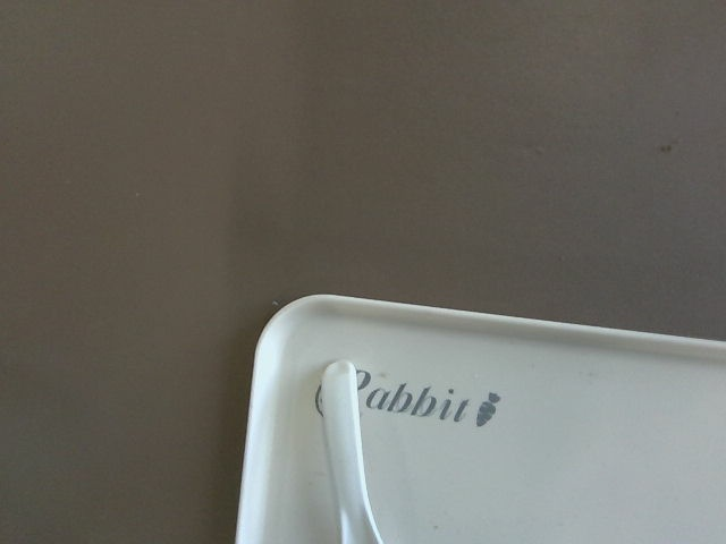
the spot at x=260, y=401 depth (from camera)	10.1 inches
the spot at x=226, y=147 distance from viewpoint	10.8 inches
the spot at x=499, y=268 ↔ the spot at x=226, y=147 distance	6.0 inches
the spot at x=499, y=268 or the spot at x=98, y=200 farther away	the spot at x=98, y=200
camera range to the spot at x=123, y=86	11.3 inches
